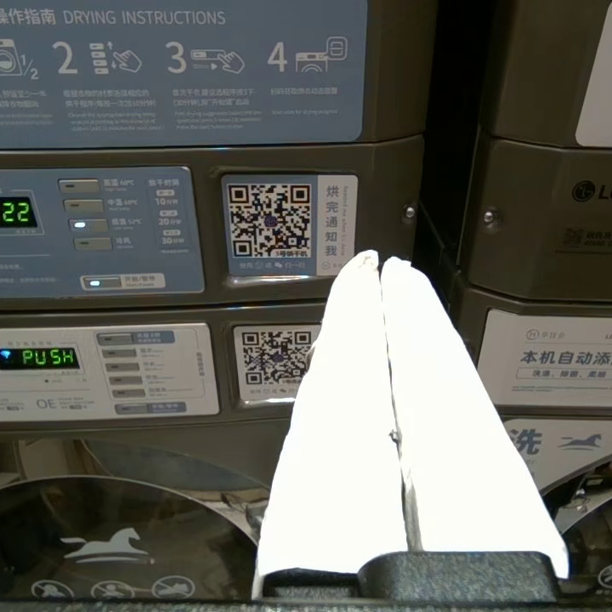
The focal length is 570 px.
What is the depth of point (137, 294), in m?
0.450
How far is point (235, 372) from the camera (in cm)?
50.8
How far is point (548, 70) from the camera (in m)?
0.382
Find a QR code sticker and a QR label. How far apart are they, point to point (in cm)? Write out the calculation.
QR code sticker: at (269, 205), depth ≈ 42.2 cm
QR label: at (273, 347), depth ≈ 49.7 cm
Offset across the image ≈ 11.0 cm
Depth offset = 49.7 - 42.2 = 7.5 cm
Total distance = sqrt(offset across the image^2 + depth offset^2) = sqrt(11.0^2 + 7.5^2) = 13.3 cm
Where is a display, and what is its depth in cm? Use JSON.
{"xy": [1, 211], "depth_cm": 40.4}
